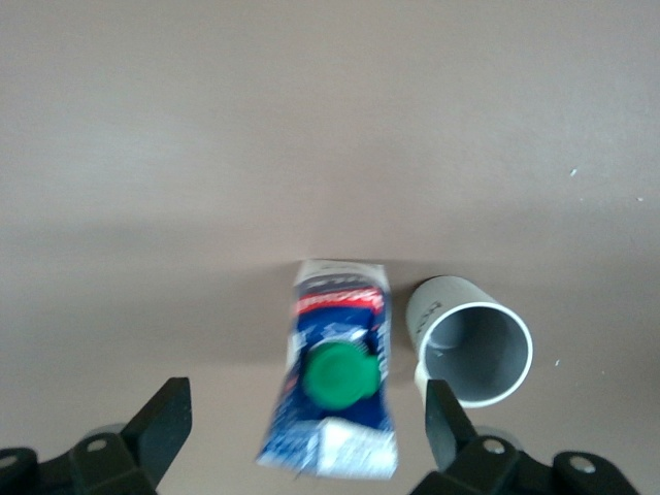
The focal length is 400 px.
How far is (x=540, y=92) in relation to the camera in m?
0.344

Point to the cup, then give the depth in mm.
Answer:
(472,342), 367 mm

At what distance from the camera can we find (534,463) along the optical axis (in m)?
0.106

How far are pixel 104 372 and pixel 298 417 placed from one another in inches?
12.10

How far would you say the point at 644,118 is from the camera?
34.5cm

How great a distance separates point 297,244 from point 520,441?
0.301 metres

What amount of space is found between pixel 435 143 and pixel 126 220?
0.296 metres

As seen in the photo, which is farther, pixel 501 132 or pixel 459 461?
pixel 501 132

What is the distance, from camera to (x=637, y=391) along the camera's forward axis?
38.8 centimetres

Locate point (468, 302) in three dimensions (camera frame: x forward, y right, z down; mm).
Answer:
(281, 95, 36)

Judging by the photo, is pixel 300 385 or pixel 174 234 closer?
pixel 300 385

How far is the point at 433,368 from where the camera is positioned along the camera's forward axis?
34.4 cm

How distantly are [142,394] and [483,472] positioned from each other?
0.403 metres

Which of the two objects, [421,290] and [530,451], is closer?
[421,290]

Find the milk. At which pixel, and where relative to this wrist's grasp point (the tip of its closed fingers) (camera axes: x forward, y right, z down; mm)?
(336,411), offset (31, 12, 16)

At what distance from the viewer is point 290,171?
0.364m

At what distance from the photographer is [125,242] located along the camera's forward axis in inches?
15.05

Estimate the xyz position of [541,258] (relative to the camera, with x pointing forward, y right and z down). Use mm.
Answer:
(369, 194, 6)

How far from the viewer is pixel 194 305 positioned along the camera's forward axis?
391mm
